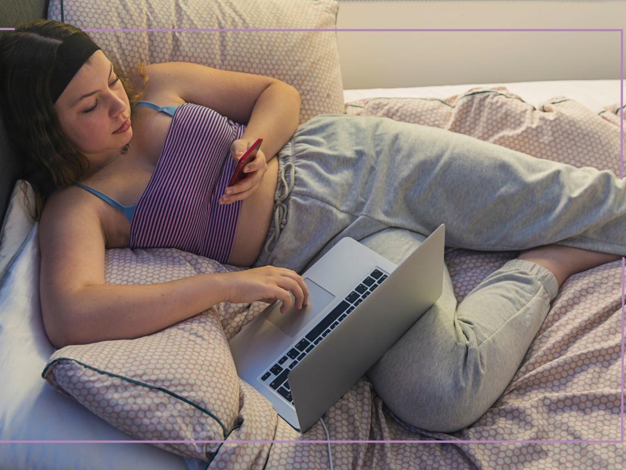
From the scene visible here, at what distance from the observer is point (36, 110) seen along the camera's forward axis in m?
1.09

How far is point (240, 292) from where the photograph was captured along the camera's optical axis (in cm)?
108

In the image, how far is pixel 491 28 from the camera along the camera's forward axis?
6.64ft

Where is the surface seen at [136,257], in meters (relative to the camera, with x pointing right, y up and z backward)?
(-0.31, -0.04, -1.16)

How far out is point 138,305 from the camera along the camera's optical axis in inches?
40.3

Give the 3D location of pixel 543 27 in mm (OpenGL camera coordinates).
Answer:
(709, 638, -2033)

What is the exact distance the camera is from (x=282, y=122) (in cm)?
135

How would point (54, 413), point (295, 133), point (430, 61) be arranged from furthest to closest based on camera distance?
point (430, 61) > point (295, 133) > point (54, 413)

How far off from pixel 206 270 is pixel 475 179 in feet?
1.74

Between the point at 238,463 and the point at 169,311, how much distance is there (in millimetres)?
262

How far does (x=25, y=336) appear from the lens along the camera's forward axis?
100 centimetres

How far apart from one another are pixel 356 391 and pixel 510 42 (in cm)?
138

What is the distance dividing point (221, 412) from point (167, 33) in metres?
0.87

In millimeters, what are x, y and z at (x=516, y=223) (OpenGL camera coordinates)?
(381, 22, -1236)

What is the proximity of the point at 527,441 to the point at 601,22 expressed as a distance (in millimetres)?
1537

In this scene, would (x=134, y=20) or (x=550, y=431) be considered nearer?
(x=550, y=431)

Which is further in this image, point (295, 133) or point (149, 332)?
point (295, 133)

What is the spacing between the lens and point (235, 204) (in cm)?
124

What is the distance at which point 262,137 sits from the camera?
4.25 ft

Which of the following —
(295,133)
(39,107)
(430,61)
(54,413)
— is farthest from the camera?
(430,61)

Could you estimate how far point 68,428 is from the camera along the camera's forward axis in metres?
0.91

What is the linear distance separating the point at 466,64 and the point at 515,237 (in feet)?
3.27

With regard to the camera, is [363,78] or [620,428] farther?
[363,78]
